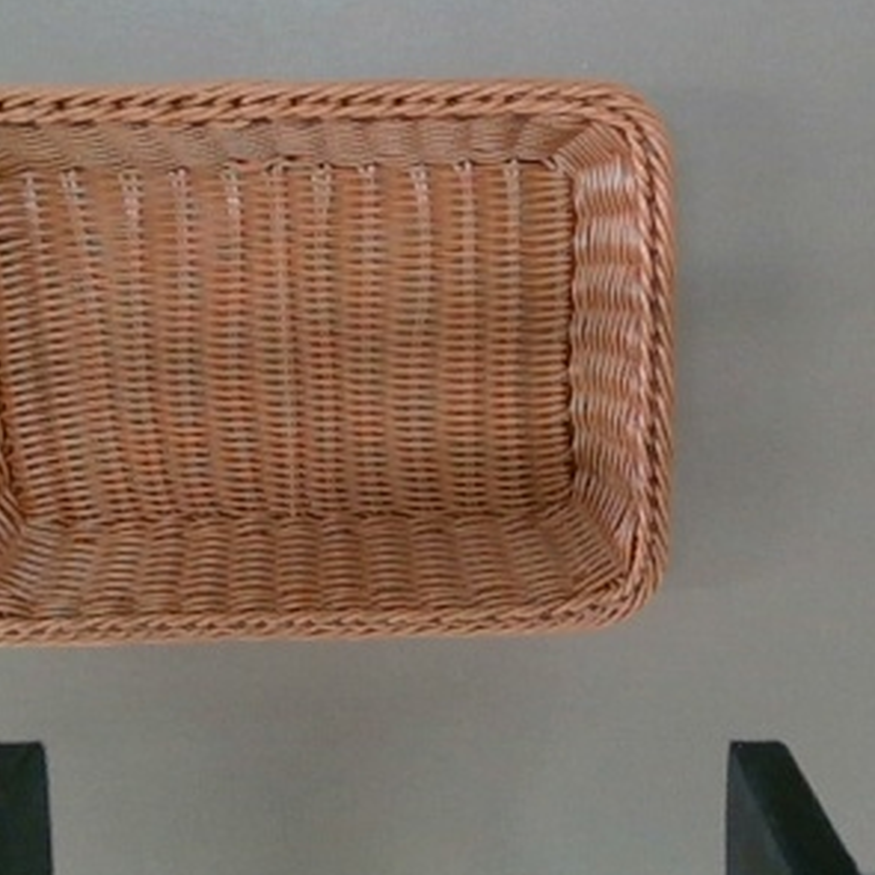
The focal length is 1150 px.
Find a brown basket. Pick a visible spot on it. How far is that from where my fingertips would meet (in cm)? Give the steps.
Where the fingertips would meet: at (390, 767), depth ≈ 16.4 cm
Brown basket: at (232, 357), depth ≈ 54.4 cm
Forward = object depth - fingertip depth = 54.4 - 16.4 = 38.0 cm
Right of the fingertips ≈ -9.8 cm
Down from the fingertips ≈ -5.1 cm
Straight-line distance = √(forward² + right² + down²) = √(38.0² + (-9.8)² + (-5.1)²) = 39.6 cm
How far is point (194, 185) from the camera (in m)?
0.524
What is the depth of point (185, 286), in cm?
53.5
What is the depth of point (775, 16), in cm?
52.6
